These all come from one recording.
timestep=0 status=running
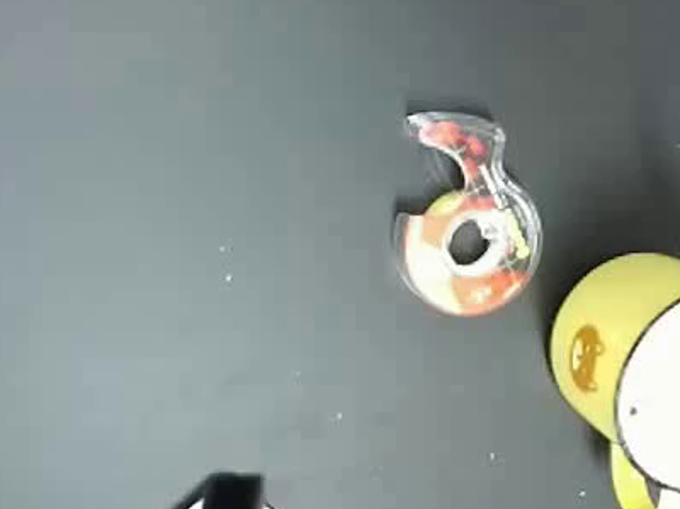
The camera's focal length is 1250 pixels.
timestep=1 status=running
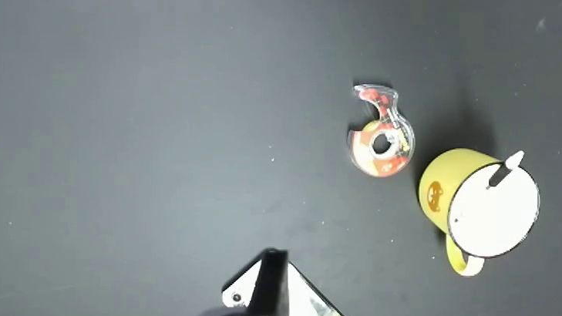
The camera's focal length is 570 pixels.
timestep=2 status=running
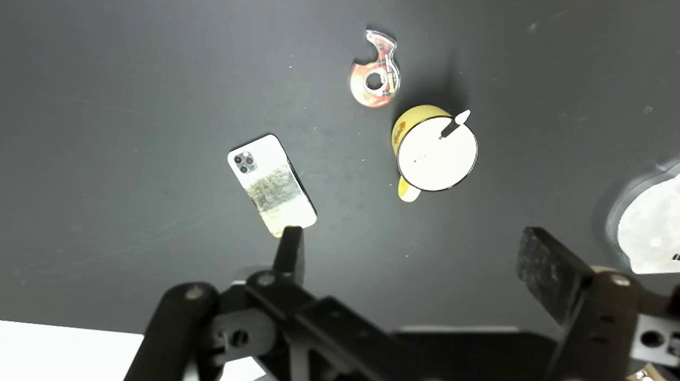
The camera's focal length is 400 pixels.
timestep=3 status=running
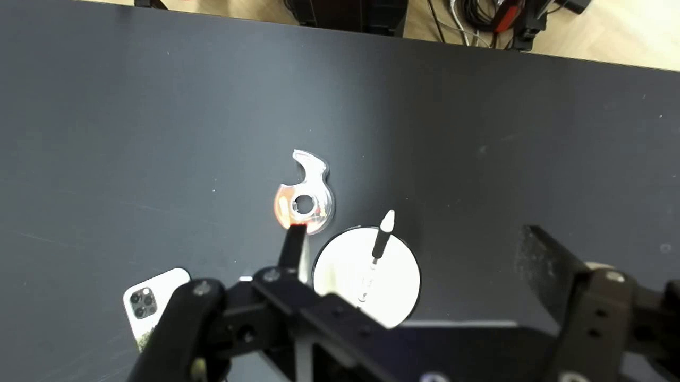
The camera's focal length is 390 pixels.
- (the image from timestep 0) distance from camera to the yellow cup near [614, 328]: 21 inches
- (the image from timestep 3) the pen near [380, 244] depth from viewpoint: 14 inches
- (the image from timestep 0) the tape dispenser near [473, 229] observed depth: 22 inches
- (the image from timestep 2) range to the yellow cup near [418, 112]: 20 inches
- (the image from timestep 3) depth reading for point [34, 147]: 19 inches
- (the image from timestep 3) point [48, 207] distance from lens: 18 inches
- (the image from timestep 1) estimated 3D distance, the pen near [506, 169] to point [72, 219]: 16 inches
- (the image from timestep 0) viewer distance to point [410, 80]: 22 inches
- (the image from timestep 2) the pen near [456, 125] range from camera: 18 inches
